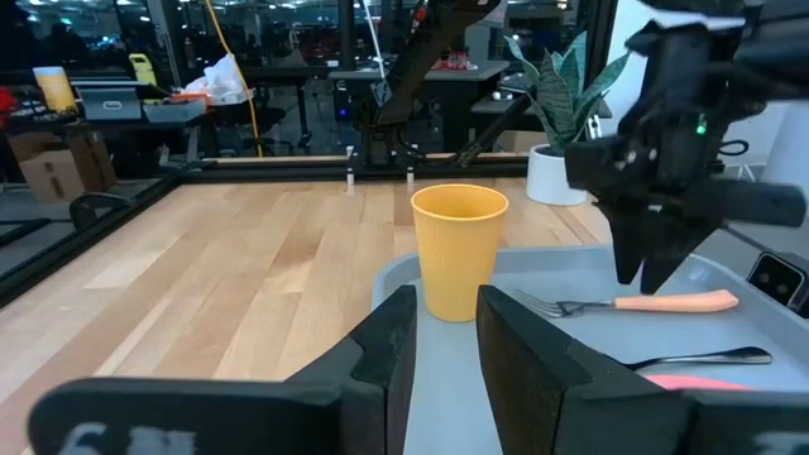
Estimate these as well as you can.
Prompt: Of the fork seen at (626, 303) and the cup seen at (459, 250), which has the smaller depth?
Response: the cup

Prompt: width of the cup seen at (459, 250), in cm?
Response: 6.7 cm

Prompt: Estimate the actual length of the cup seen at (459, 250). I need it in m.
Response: 0.130 m

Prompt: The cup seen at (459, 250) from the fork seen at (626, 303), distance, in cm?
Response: 18.8 cm

